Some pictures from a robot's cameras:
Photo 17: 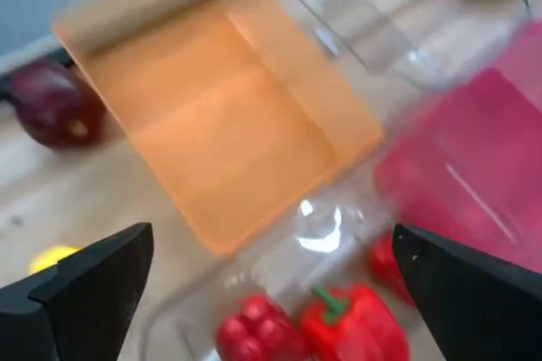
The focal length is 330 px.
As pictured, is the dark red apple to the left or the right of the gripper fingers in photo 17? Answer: left
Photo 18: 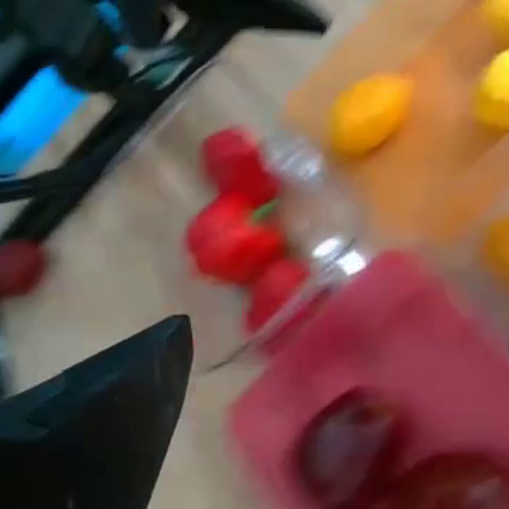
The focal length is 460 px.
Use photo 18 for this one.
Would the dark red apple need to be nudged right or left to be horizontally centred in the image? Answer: left
